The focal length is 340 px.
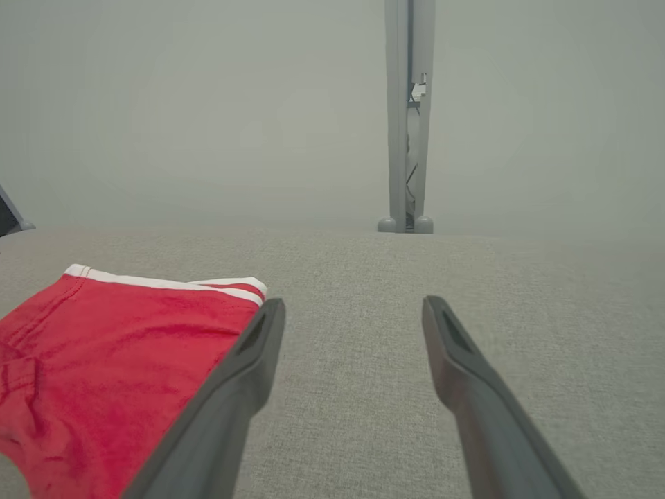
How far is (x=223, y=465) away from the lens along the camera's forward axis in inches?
2.35

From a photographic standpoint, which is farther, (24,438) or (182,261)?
(182,261)

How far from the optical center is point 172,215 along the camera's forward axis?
2.735ft

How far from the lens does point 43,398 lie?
0.201 m

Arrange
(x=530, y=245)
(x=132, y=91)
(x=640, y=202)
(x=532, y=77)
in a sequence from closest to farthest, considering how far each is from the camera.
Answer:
1. (x=530, y=245)
2. (x=532, y=77)
3. (x=640, y=202)
4. (x=132, y=91)

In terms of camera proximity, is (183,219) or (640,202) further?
(183,219)

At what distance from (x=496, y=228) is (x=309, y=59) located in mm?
470

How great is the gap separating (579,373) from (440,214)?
0.515 metres

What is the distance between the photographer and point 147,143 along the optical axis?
746mm

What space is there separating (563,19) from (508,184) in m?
0.258

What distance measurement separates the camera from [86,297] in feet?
0.836

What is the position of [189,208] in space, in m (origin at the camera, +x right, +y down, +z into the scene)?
(-0.330, -0.092, 0.815)

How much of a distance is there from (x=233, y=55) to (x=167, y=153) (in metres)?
0.254

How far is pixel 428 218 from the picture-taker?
2.357ft

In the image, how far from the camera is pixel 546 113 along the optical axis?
1.839ft

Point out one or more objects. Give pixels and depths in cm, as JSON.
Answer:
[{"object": "garment", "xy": [108, 368], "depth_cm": 21.2}]

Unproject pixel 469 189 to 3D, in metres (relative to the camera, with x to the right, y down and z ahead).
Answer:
(0.264, -0.116, 0.662)

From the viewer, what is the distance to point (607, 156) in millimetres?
569
